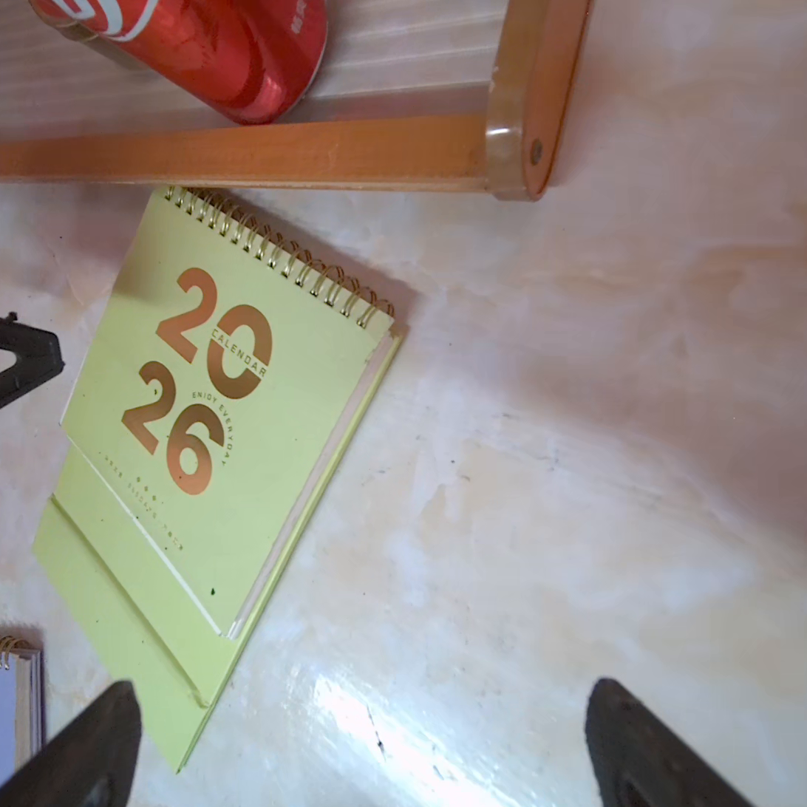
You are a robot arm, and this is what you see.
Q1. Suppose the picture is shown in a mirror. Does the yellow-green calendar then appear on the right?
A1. yes

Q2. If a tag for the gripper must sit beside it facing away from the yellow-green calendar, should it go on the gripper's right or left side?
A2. right

